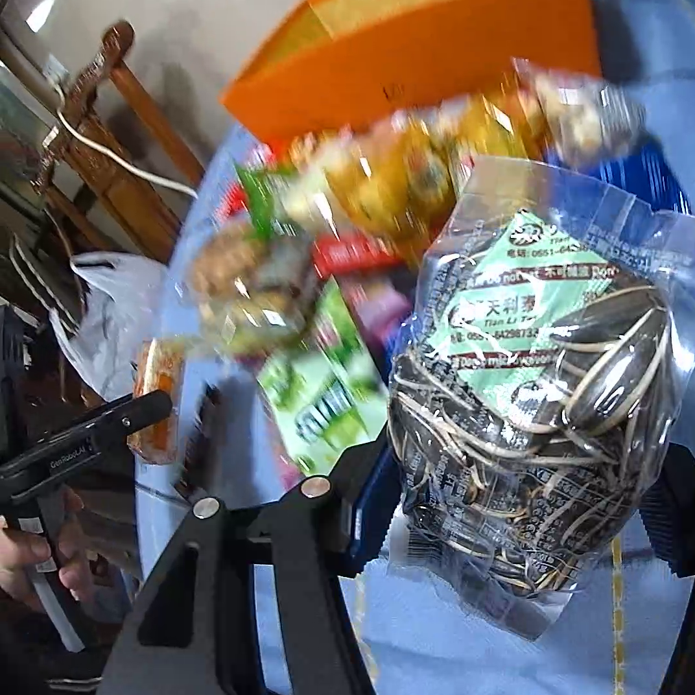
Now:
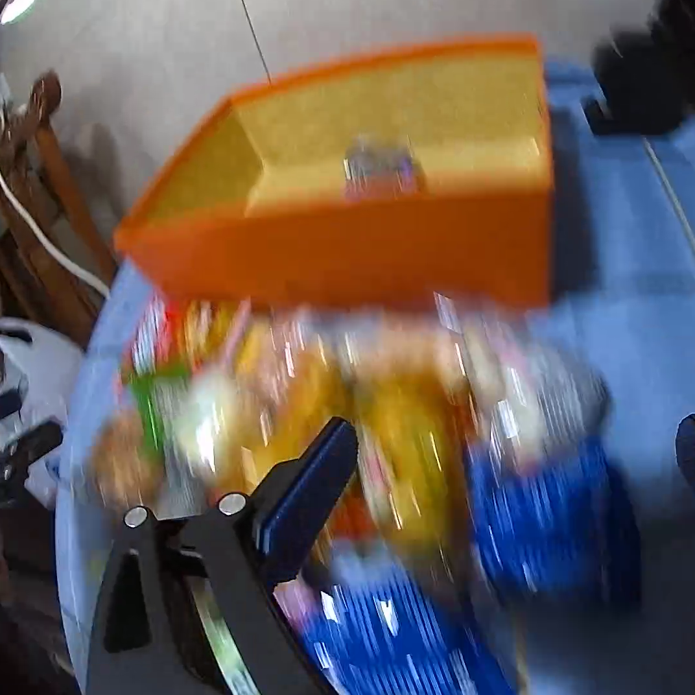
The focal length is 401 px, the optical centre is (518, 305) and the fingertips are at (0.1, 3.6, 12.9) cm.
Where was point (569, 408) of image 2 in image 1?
[620, 112]
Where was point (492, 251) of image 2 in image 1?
[549, 26]
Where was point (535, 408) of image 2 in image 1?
[594, 111]
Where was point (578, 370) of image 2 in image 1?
[627, 97]
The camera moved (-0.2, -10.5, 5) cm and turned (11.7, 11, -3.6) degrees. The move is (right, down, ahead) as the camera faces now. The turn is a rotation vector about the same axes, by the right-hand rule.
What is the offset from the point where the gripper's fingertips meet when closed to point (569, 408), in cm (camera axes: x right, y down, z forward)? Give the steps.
Match in image 1: (620, 112)
Lens distortion: too large to triangulate
Depth ≈ 17.3 cm
Right of the camera ≈ 2.3 cm
Down from the camera ≈ 4.6 cm
From the fingertips = (right, down, depth) - fingertips = (2.3, 4.6, 17.3) - (0.1, 3.6, 12.9) = (2.2, 1.0, 4.4) cm
Between the fingers? no
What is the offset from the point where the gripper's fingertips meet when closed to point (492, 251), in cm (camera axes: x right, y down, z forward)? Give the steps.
Match in image 1: (549, 26)
Lens distortion: too large to triangulate
Depth ≈ 19.2 cm
Right of the camera = (x - centre x) * depth / focal length = (492 - 518) * 19.2 / 401 = -1.2 cm
Down from the camera = (y - centre y) * depth / focal length = (251 - 305) * 19.2 / 401 = -2.6 cm
From the fingertips = (right, down, depth) - fingertips = (-1.2, -2.6, 19.2) - (0.1, 3.6, 12.9) = (-1.3, -6.2, 6.3) cm
Between the fingers? no
